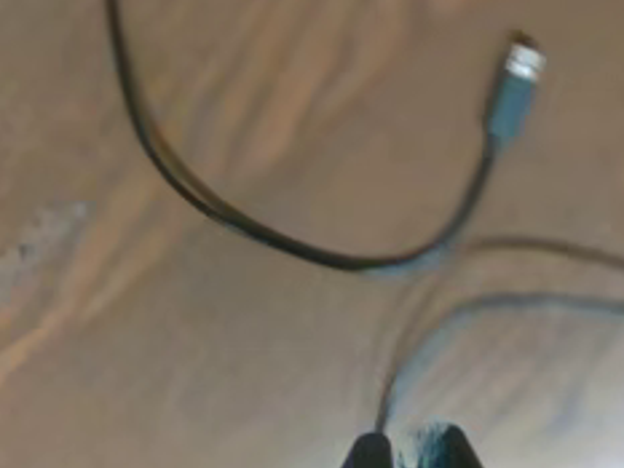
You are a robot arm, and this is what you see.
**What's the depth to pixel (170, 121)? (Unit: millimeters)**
420 millimeters

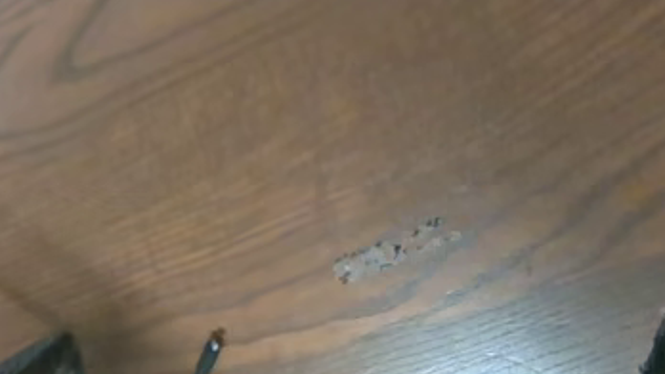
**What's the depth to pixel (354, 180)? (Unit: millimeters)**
369 millimeters

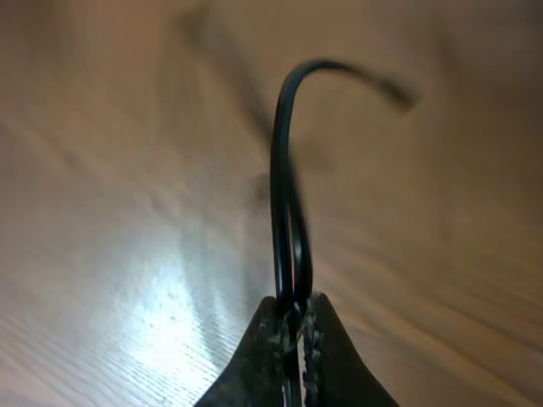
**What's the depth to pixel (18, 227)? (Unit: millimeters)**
324 millimeters

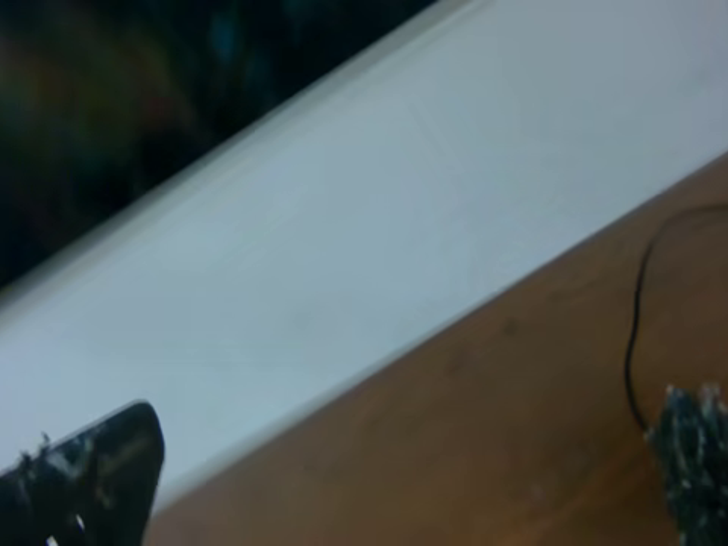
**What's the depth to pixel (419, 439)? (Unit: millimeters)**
599 millimeters

